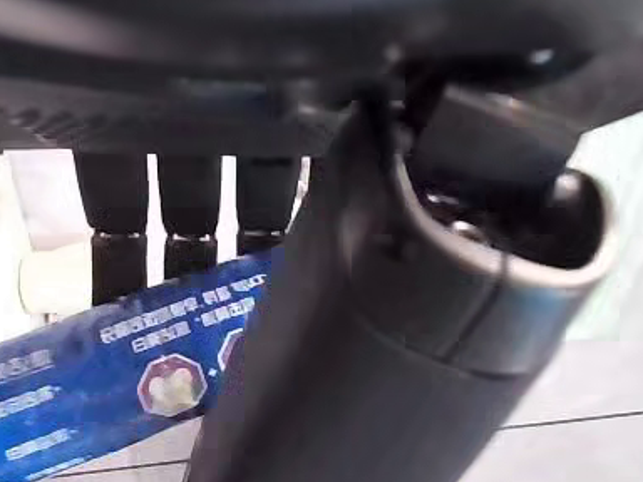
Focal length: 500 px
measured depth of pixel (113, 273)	14.0 cm
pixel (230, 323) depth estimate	11.1 cm
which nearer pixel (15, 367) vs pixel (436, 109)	pixel (436, 109)
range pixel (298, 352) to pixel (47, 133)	5.0 cm
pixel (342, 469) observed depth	6.2 cm
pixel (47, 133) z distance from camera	7.2 cm
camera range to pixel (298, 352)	5.9 cm
